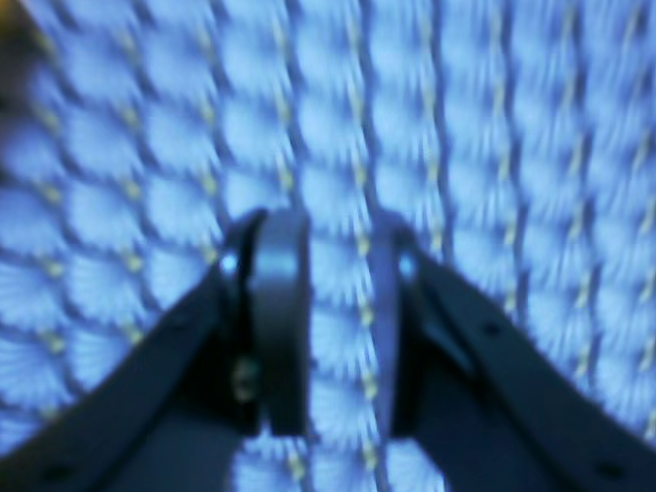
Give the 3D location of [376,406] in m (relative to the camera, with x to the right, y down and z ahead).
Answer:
(0.018, 0.058, 0.192)

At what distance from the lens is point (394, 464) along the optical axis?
19.1 cm

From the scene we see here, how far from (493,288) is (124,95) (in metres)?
0.149

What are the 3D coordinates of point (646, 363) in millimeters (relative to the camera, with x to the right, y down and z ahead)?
(121, 45, 201)

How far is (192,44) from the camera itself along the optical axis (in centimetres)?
20.1

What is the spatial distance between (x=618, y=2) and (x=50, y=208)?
0.741 feet

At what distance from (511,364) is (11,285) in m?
0.175

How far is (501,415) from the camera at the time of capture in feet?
0.213

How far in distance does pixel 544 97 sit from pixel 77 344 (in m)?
0.192

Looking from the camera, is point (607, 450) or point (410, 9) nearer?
point (607, 450)

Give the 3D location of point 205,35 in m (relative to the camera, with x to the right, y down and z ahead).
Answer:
(-0.044, -0.075, 0.202)

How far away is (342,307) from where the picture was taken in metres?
0.194

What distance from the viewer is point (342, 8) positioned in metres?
0.207

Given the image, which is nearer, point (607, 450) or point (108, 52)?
point (607, 450)

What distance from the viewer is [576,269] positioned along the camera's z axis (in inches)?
7.96

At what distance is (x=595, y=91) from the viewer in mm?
211

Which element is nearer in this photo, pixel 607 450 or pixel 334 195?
pixel 607 450

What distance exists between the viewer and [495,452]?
0.223 ft

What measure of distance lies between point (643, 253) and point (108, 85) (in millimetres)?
206

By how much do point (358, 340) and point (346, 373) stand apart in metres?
0.012

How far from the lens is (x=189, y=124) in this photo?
19.8 centimetres
